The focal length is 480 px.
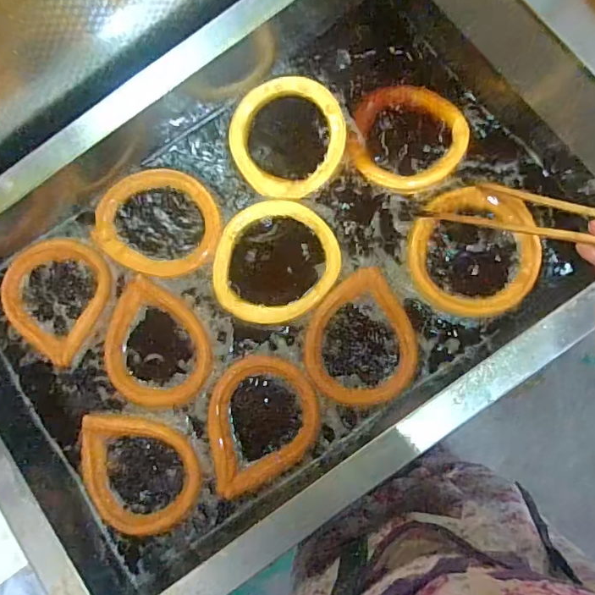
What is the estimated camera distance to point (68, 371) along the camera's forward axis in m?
0.663

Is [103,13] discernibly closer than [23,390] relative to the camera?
Yes

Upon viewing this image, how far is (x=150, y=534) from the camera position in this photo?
0.614m

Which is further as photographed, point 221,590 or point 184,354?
point 184,354

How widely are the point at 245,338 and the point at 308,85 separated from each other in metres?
0.373

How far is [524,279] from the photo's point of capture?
0.604 m

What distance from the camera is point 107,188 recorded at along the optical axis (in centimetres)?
69.7

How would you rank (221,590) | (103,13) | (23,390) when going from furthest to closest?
(23,390) > (103,13) > (221,590)

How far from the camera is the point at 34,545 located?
1.780 ft

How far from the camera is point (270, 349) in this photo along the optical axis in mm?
630

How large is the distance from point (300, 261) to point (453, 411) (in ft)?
0.890

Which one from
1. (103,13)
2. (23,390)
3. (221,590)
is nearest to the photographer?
(221,590)

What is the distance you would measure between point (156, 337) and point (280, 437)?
0.216 m

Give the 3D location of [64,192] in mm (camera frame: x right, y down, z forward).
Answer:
(-327, -146, 683)

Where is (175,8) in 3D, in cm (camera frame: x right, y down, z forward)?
(-15.5, -36.8, 62.7)

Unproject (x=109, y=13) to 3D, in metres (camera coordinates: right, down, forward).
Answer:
(-0.221, -0.334, 0.581)

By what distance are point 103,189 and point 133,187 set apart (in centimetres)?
4.3

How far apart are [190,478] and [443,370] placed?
351 mm

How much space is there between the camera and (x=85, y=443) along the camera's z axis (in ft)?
2.076

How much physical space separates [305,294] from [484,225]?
250 mm

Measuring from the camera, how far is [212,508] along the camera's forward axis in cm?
60.6

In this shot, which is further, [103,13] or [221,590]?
[103,13]

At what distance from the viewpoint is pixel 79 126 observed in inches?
25.47
